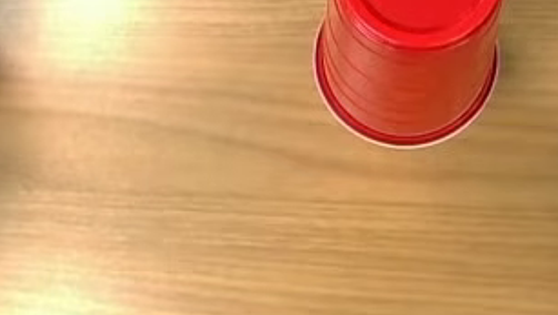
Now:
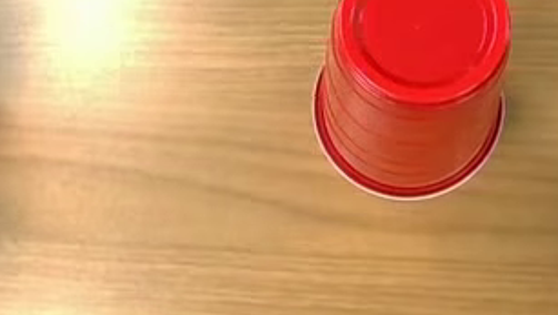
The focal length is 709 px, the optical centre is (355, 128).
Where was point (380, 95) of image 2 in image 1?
[379, 41]
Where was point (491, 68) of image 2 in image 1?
[485, 13]
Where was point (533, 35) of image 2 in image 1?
out of view
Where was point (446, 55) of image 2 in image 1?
[441, 1]
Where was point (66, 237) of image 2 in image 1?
[77, 186]
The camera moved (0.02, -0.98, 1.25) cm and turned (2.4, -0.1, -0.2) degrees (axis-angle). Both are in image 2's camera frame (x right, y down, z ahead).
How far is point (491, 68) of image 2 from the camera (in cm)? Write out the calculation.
Same point in image 1: (485, 13)
Lens distortion: small
With the camera's turn undone = (485, 13) rotated by (-2.4, 0.1, 0.2) degrees = (486, 44)
Shift in y = 44 − 68 = -24 px
Pixels from centre = 44 − 128 = -84 px
Depth = (focal length × move down − pixels from centre × move ahead) / shift = (709 × (-0.98) − (-84) × 1.25) / (-24) = (-694.82 − (-105)) / (-24) = -589.82 / (-24) = 24.6 cm
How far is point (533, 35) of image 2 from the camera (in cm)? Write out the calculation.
Same point in image 1: out of view, so can't triangulate
Estimated depth ≈ 36.6 cm
